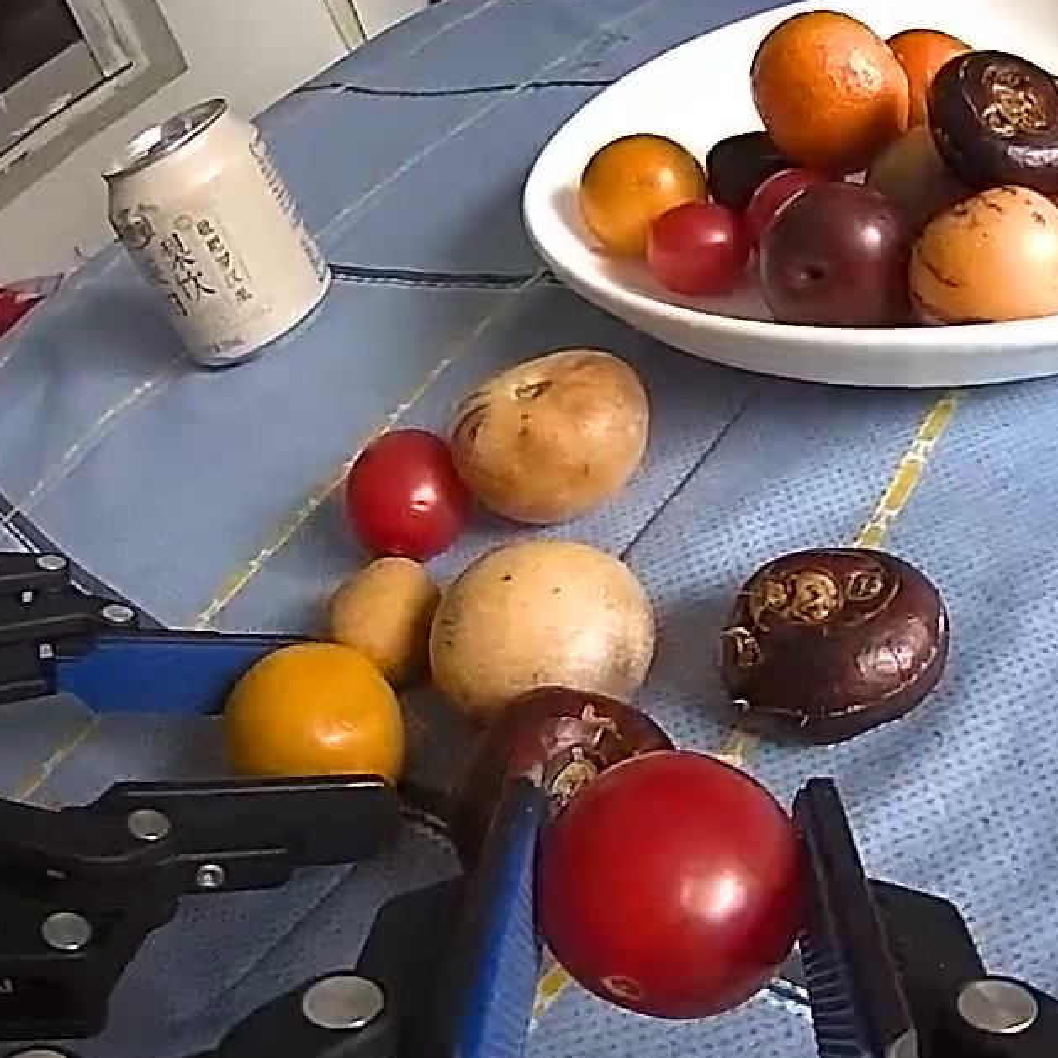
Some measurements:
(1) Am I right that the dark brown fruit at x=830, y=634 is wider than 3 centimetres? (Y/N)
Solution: Y
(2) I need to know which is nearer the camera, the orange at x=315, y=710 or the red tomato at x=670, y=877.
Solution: I'd say the red tomato.
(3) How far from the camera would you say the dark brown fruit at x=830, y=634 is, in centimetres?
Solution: It's about 17.8 centimetres away.
